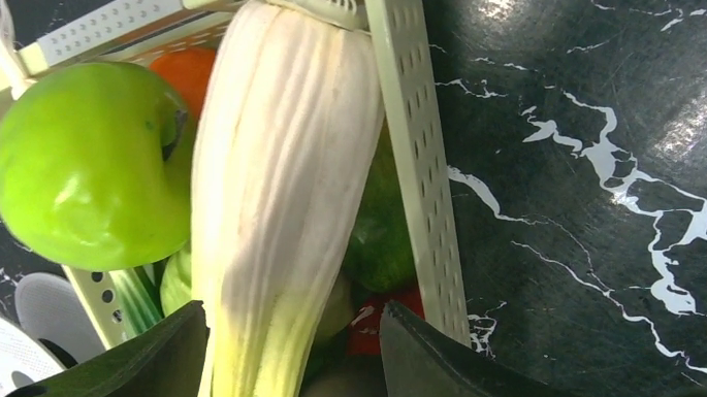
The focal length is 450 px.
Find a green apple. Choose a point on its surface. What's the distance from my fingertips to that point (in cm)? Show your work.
Where the fingertips would meet: at (292, 309), depth ≈ 14.9 cm
Green apple: at (98, 129), depth ≈ 14.4 cm
Ahead = object depth − fingertip depth = 14.4 − 14.9 = -0.5 cm
Right of the fingertips ≈ -6.2 cm
Down from the fingertips ≈ -5.9 cm
Distance = √(ahead² + right² + down²) = √((-0.5)² + (-6.2)² + (-5.9)²) = 8.6 cm
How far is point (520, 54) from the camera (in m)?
0.179
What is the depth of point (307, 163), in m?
0.138
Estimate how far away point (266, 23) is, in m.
0.129
